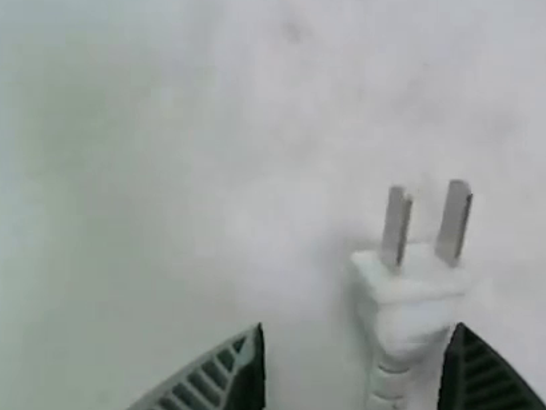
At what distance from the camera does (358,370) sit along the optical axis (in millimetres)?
153

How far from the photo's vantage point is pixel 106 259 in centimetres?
16.6

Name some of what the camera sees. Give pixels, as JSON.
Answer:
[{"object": "white two-prong plug", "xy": [411, 297]}]

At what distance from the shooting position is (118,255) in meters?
0.165

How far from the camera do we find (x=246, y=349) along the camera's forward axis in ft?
0.391

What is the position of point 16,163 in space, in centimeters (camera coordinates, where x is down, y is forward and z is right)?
(-1.1, 16.9, -7.0)

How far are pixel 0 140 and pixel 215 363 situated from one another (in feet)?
0.317

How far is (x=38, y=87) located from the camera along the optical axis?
0.163 m

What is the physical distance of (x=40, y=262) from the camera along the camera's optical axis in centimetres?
17.3

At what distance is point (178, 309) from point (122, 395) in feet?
0.110

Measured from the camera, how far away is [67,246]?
0.169 metres

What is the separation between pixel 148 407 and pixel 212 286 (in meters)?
0.060

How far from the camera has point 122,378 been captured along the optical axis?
0.172m

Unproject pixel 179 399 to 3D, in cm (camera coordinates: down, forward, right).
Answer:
(3.3, 10.3, -1.6)
